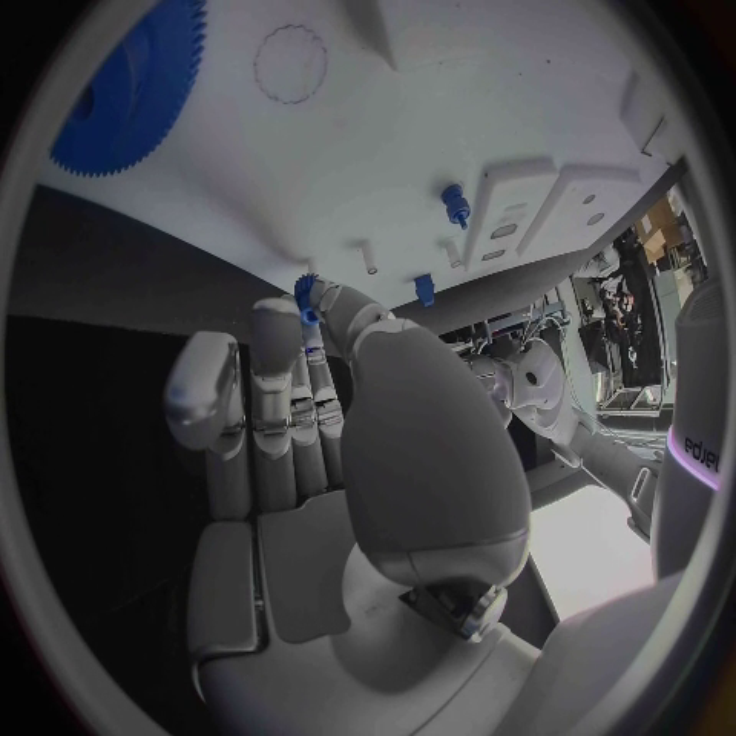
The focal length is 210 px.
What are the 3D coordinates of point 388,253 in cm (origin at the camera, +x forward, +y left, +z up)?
(15.3, -2.0, 7.2)

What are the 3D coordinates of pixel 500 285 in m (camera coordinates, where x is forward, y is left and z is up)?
(0.296, -0.235, 0.111)

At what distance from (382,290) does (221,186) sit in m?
0.174

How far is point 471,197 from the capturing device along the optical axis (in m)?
0.105

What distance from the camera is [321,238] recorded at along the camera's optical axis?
0.384 ft

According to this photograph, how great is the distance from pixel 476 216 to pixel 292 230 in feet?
0.410

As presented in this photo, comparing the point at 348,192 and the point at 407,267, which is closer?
the point at 348,192

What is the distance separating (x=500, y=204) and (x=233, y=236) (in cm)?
16.3

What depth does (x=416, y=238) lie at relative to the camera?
141 mm

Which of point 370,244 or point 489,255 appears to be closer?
point 370,244

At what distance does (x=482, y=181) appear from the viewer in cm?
9.2

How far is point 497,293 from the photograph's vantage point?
13.23 inches

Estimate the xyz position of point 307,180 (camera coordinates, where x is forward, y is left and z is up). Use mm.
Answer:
(77, 25, 68)

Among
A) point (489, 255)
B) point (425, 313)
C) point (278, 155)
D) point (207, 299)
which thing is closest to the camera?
point (278, 155)

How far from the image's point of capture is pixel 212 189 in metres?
0.061

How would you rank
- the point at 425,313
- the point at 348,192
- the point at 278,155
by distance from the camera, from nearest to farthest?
1. the point at 278,155
2. the point at 348,192
3. the point at 425,313

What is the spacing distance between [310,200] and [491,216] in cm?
11.9

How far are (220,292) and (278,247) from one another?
66 mm

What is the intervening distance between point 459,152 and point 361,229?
0.224ft

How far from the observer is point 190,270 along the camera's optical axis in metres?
0.101

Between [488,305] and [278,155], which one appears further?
[488,305]

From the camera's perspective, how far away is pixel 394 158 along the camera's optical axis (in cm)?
7.7

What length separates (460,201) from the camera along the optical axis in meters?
0.096
